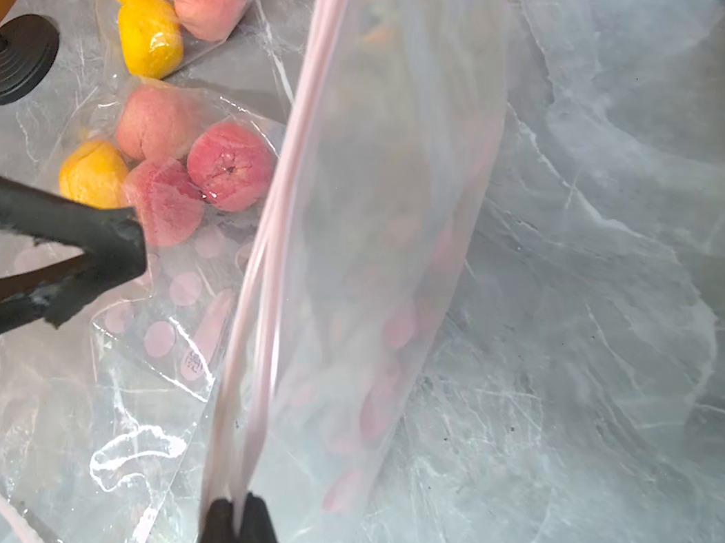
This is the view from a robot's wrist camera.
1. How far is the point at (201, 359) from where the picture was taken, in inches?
12 inches
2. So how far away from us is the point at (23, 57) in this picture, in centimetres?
44 centimetres
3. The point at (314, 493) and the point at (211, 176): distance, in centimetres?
20 centimetres
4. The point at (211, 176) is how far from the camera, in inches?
12 inches
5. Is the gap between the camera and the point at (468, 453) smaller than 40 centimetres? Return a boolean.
true
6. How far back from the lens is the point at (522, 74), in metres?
0.37 metres
